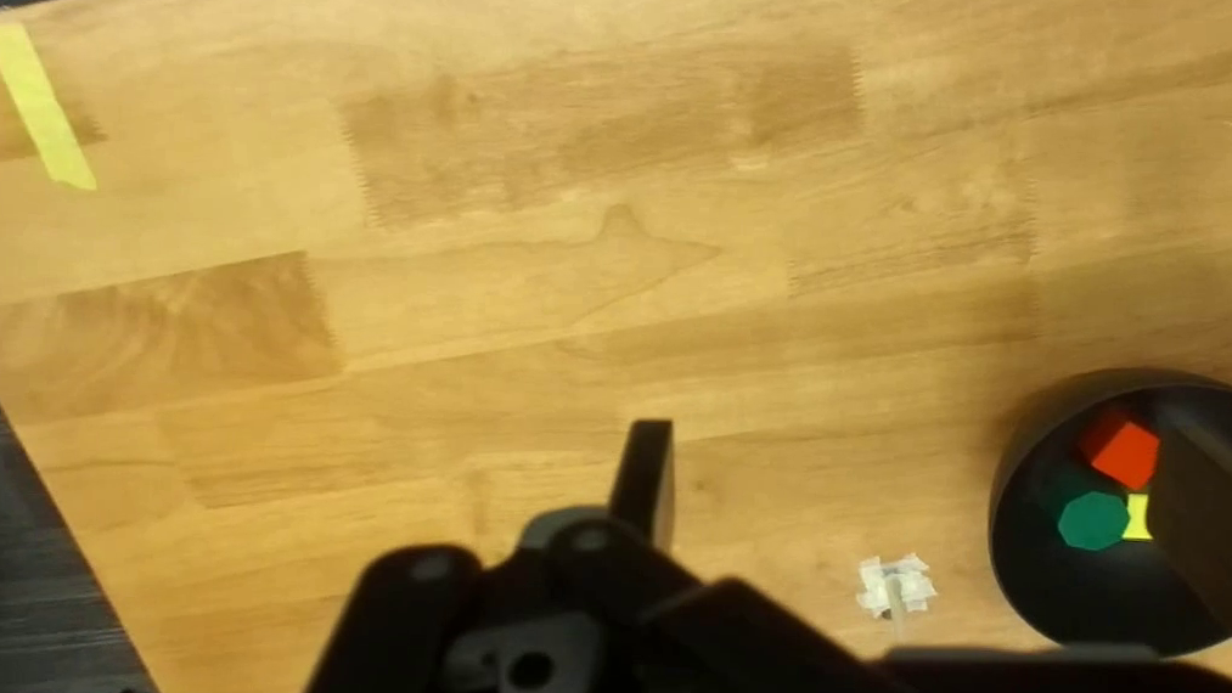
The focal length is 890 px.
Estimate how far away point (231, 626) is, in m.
0.613
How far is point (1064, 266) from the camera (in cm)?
48.2
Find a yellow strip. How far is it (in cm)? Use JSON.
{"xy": [5, 38], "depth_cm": 47.0}
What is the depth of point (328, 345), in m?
0.526
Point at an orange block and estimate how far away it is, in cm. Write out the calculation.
Location: (1119, 445)
Edges: (1103, 473), (1142, 425)
Span in the image = √((1142 − 1103)² + (473 − 425)²) = 62 px
Actual span ≈ 3.4 cm
Distance from the camera = focal length × actual span ÷ span in the image = 890 × 3.4 ÷ 62 = 48.8 cm
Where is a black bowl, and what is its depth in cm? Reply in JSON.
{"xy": [1108, 595], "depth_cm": 50.3}
